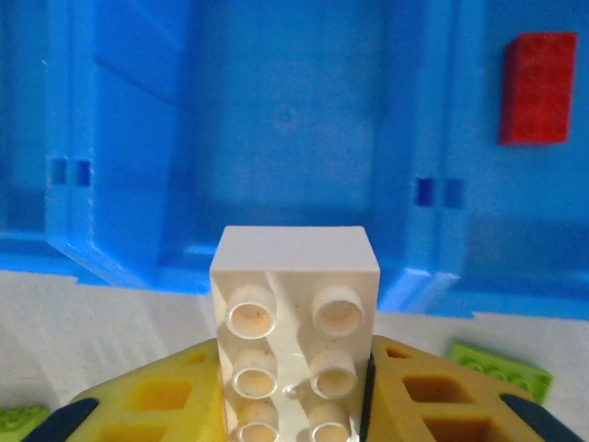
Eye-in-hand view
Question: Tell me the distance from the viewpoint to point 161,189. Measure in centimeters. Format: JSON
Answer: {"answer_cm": 21.3}

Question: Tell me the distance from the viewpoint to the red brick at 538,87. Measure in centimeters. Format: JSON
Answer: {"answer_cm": 21.1}

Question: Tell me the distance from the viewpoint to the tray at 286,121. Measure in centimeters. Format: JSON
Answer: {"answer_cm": 25.0}

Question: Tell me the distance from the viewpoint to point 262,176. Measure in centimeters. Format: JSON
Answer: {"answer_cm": 25.5}

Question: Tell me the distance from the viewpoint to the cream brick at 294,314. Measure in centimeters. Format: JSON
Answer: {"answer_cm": 7.1}

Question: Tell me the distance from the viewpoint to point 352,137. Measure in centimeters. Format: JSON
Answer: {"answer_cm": 24.6}

